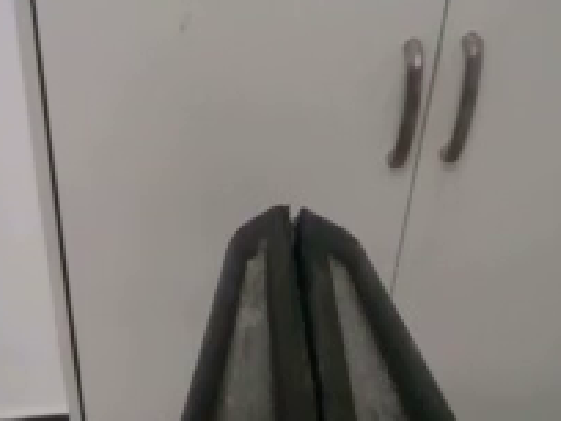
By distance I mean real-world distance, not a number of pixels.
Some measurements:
What is the distance between the spot at pixel (540, 295) and the spot at pixel (169, 182), measured point to point? No need to be exact. Say it as you would aloud.
Twelve inches.
How do the spot at pixel (477, 251) and the spot at pixel (268, 116) compare, which is closer to the camera?
The spot at pixel (268, 116).
Depth to the spot at pixel (34, 42), please. No need to be exact. Say it as you would aloud.
Eighteen inches.
Does the spot at pixel (540, 295) appear deeper in the image than the spot at pixel (312, 72)?
Yep.
how far the spot at pixel (312, 72) from the spot at pixel (477, 251)
No need to be exact. Say it as you would aloud.
Eight inches.
Along the viewing direction, how far away is the spot at pixel (169, 182)? No need to be exact. Say it as you would aloud.
Twenty-one inches.
Has the spot at pixel (67, 81) got more than 40 inches of space between it and the camera?
Nope.
